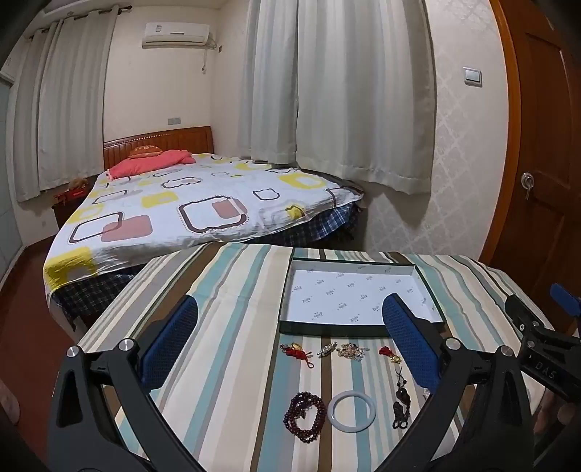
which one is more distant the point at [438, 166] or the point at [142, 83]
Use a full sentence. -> Checking the point at [438, 166] against the point at [142, 83], the farther from the camera turns out to be the point at [142, 83].
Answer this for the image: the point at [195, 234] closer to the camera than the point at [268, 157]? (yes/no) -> Yes
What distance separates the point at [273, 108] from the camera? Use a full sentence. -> From the viewpoint of this photo, the point at [273, 108] is 52.4 in away.
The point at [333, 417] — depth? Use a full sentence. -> The depth of the point at [333, 417] is 8.7 in.
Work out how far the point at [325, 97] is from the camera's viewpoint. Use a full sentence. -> Measured from the camera, the point at [325, 97] is 41.2 in away.
